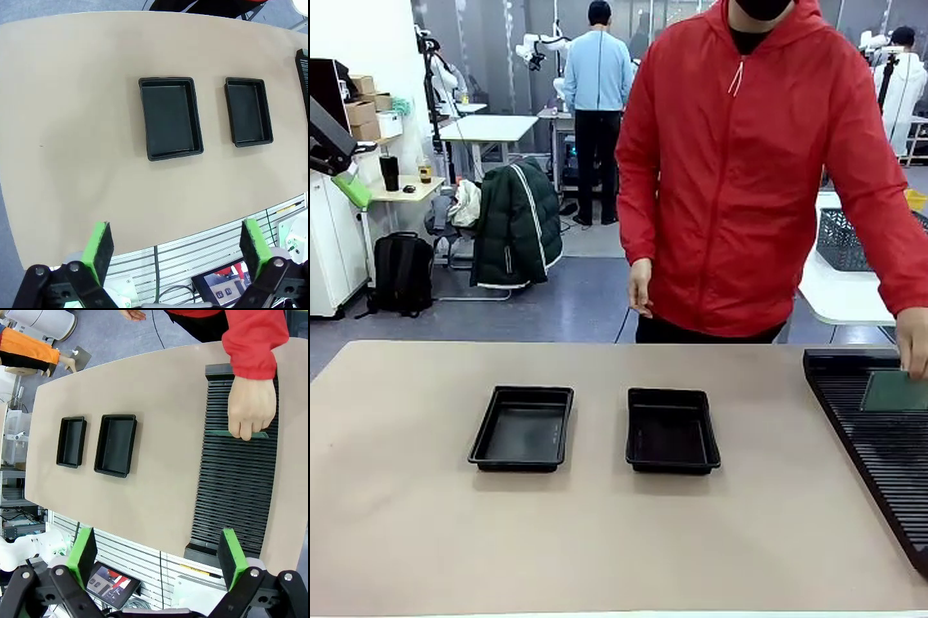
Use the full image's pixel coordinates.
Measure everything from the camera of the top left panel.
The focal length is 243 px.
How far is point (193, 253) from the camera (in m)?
0.750
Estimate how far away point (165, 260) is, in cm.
71.4
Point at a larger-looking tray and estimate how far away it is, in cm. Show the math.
Location: (169, 119)
Opposite edges: (164, 77), (176, 157)
Size in pixels = √((176 - 164)² + (157 - 77)²) = 81 px
True size ≈ 19.1 cm
Distance = focal length × true size / size in pixels = 243 × 19.1 / 81 = 57.3 cm
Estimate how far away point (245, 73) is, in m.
0.678
